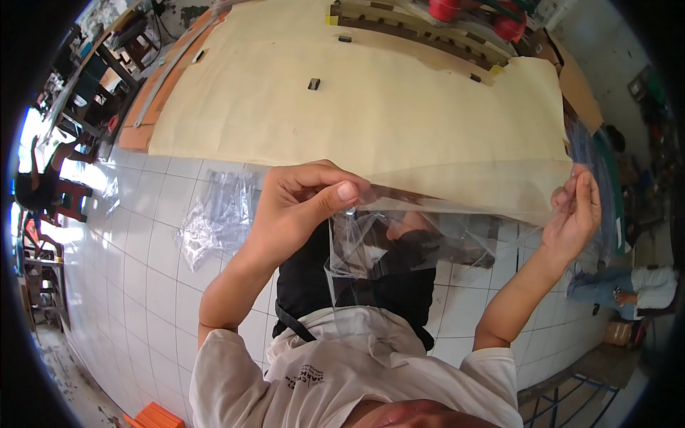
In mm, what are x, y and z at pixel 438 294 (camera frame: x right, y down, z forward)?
(486, 418, 1125)

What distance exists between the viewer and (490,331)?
1.022 feet

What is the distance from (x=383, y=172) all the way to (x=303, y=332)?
35.0 cm

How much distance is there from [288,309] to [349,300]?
14.7 centimetres

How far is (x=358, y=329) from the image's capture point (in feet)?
1.323

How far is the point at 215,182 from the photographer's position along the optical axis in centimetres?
107.2

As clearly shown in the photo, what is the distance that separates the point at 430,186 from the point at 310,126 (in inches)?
6.98

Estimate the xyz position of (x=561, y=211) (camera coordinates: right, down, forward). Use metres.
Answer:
(0.242, -0.010, 0.168)

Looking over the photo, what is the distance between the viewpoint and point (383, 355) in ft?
1.172

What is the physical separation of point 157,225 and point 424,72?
5.469 ft

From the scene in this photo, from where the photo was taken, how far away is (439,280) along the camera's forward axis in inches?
44.30

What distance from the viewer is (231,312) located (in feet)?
0.876

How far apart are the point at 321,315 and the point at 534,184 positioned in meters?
0.506

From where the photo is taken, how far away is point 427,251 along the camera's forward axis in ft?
1.412

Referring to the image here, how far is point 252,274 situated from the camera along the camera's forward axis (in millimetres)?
205

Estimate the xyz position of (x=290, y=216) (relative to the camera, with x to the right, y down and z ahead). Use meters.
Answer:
(-0.049, -0.003, 0.170)

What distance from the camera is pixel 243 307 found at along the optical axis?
0.931ft
